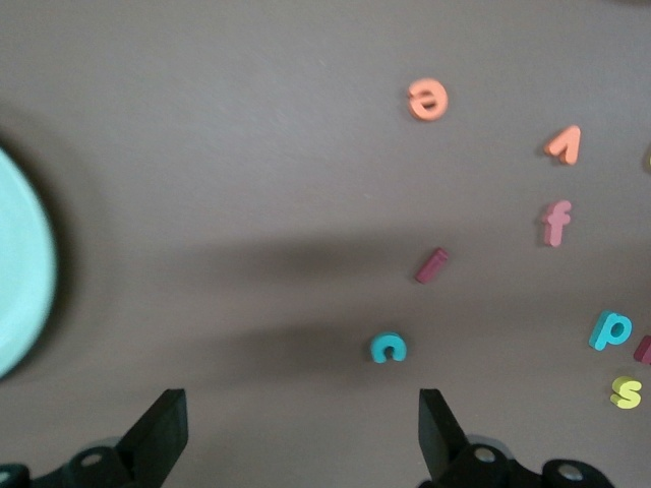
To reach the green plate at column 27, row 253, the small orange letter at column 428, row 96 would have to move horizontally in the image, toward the left.
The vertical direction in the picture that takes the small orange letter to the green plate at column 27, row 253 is down.
